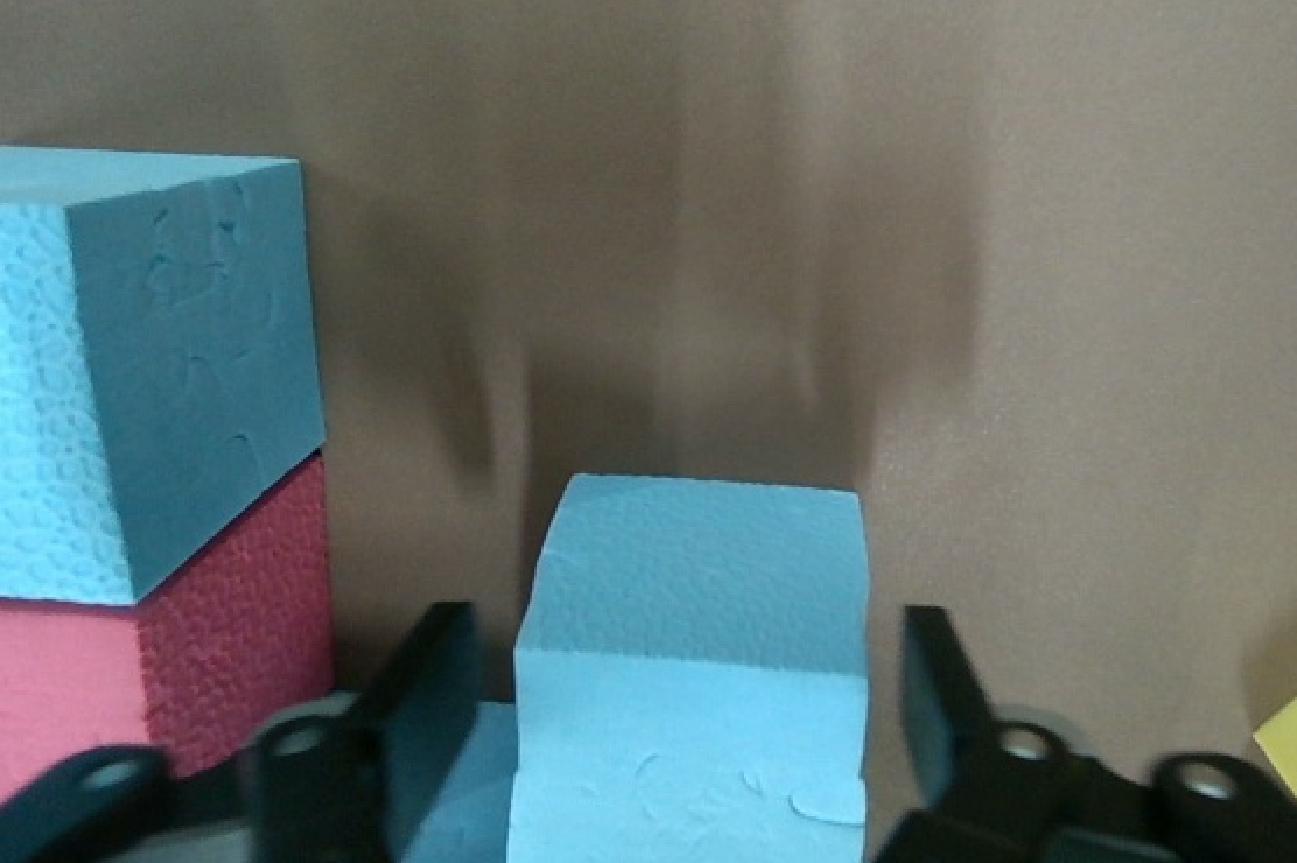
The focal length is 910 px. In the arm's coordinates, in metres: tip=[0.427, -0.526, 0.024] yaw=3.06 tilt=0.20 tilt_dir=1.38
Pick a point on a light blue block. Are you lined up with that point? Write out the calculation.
Light blue block: pixel (693, 684)
Spot straight below the gripper: (687, 673)
Error right in the image ~ 0.004 m
Error up in the image ~ 0.019 m
Image right, in the arm's axes = (cos(yaw), sin(yaw)) = (cos(3.06), sin(3.06)) = (-0.997, 0.082)
Image up, in the arm's axes = (-sin(yaw), cos(yaw)) = (-0.082, -0.997)
Move = error right * image right + error up * image up = 0.004 * (-0.997, 0.082) + 0.019 * (-0.082, -0.997) = (-0.006, -0.019) m
New position = tip + move = (0.427, -0.526) + (-0.006, -0.019) = (0.421, -0.545) m
Distance to move = sqrt((-0.006)**2 + (-0.019)**2) = 0.01992 m
Lined up (within 0.02 m)? 0.01992 < 0.02, so yes
